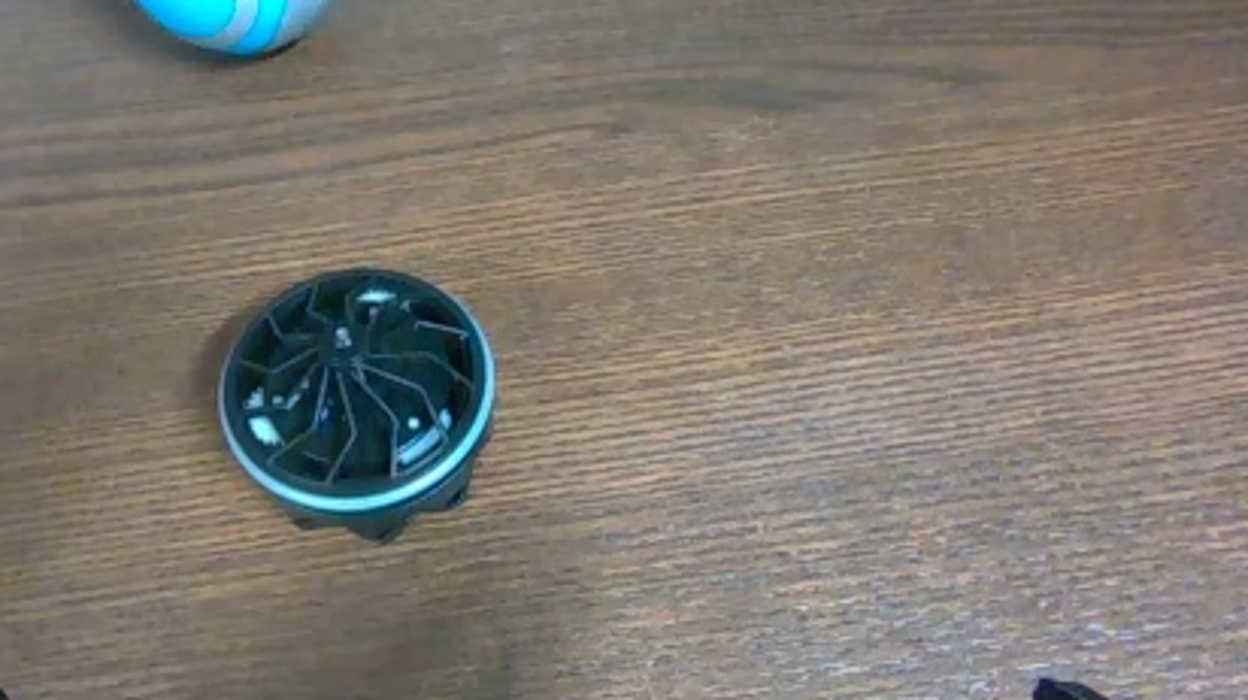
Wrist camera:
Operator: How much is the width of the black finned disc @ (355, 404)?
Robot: about 2.1 in
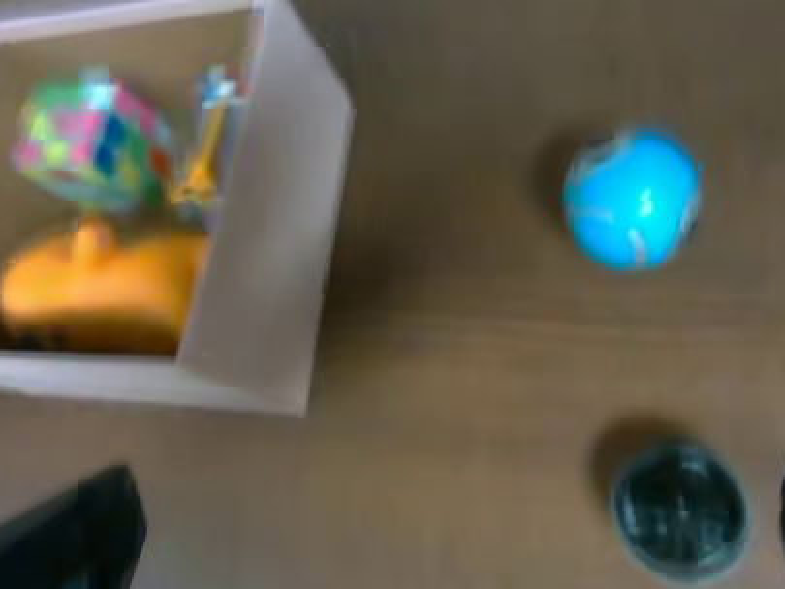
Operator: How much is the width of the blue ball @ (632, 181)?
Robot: about 2.2 in
